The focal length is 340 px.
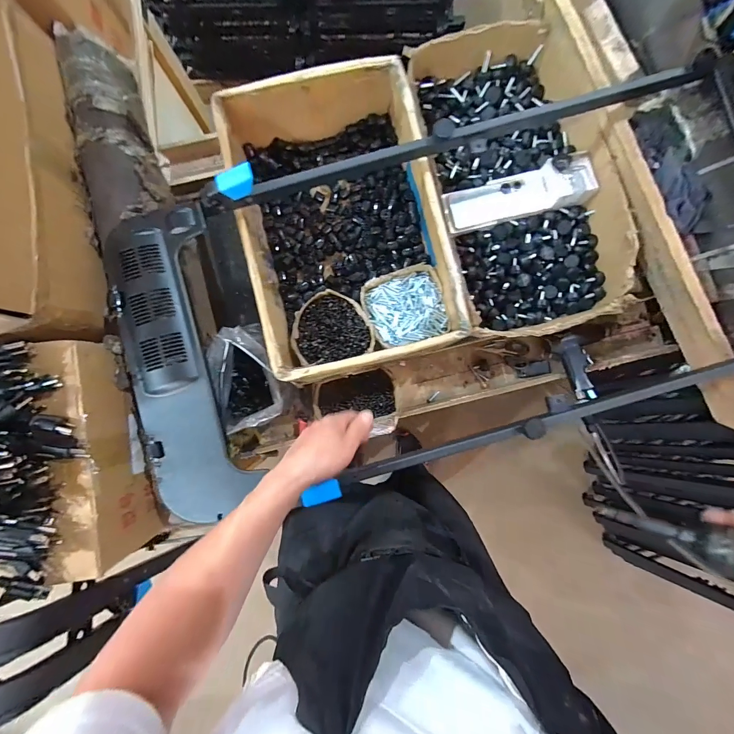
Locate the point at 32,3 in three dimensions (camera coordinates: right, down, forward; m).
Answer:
(-0.541, -0.589, 0.537)

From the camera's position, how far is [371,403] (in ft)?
2.405

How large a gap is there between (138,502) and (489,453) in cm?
157.8

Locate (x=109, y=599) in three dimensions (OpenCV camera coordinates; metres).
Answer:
(-0.398, 0.358, 0.535)

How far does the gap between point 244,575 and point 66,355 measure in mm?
401

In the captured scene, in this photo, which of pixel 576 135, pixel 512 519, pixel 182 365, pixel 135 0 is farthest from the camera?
pixel 512 519

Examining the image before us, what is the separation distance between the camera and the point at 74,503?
487mm

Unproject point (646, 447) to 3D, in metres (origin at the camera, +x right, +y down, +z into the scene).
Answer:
(1.095, 0.314, 1.339)

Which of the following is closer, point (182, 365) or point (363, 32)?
point (182, 365)

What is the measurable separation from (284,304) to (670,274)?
740 mm

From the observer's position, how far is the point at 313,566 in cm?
52.5

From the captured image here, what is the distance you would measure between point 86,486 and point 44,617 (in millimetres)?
165

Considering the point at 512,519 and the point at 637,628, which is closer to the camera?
the point at 637,628

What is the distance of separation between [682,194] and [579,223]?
0.534 ft

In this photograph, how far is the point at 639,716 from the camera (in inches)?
48.47

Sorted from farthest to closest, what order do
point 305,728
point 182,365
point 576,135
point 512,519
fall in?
point 512,519
point 576,135
point 182,365
point 305,728

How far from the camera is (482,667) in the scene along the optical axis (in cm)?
27.6

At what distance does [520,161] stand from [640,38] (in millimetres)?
266

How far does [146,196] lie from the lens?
1.903ft

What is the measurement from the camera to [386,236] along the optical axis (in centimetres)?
72.9

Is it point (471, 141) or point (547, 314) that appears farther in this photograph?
point (547, 314)

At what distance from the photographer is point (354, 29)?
116.7cm

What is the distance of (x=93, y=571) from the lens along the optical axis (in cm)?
48.5
